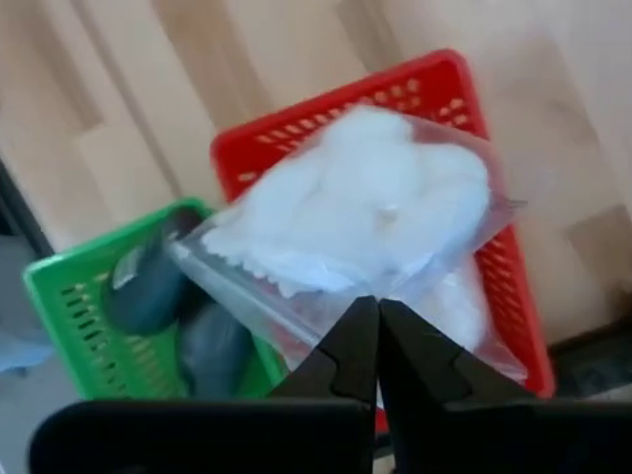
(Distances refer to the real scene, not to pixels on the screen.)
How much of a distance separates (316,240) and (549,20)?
0.537 ft

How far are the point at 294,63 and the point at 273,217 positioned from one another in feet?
0.387

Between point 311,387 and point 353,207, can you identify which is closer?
point 311,387

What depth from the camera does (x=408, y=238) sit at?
134 millimetres

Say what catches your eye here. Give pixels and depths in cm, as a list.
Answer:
- white sachet (362, 212): 14.0 cm

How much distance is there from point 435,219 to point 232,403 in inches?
4.27

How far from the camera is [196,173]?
0.256 m

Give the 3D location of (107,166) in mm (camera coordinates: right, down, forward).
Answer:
(-128, -43, 269)

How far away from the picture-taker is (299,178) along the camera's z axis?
15.2 cm

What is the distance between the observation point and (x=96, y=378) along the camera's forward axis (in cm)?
23.5

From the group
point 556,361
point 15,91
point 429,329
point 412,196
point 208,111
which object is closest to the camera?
point 429,329

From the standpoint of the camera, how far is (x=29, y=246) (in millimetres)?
294

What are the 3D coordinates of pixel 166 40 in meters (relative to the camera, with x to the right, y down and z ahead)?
(-0.084, -0.111, 0.244)

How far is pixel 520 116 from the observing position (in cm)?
21.0

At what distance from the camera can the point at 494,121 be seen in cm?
21.3

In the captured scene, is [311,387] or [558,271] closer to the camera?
[311,387]

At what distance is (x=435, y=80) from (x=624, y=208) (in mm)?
122

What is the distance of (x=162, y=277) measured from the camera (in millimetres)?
188
